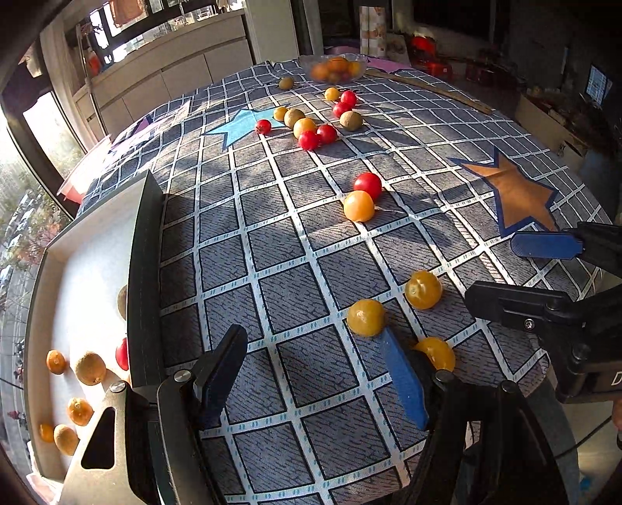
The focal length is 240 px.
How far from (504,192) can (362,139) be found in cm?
15.5

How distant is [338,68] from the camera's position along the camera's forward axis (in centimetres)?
31.1

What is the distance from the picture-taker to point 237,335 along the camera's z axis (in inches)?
4.08

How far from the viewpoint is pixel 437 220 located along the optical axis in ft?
0.514

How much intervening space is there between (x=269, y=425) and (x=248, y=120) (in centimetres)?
34.4

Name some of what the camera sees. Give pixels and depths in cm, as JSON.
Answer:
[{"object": "white tray", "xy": [146, 272], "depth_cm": 14.0}, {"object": "red tomato", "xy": [367, 185], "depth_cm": 16.3}]

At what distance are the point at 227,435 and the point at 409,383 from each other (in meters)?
0.098

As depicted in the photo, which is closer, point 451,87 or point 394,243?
point 394,243

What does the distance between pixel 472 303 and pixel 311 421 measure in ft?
0.322

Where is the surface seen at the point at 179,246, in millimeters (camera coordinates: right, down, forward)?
(-109, -16, 173)

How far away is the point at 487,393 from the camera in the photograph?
6.0 centimetres

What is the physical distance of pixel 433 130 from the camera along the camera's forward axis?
23.0cm

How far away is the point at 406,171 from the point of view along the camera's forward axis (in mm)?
191

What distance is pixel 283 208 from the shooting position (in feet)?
0.589

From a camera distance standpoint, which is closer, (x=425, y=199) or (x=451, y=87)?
(x=425, y=199)

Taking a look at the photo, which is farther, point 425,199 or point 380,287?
point 425,199

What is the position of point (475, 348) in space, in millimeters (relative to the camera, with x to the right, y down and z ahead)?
(93, 48, 108)

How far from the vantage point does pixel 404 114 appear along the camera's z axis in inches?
10.01
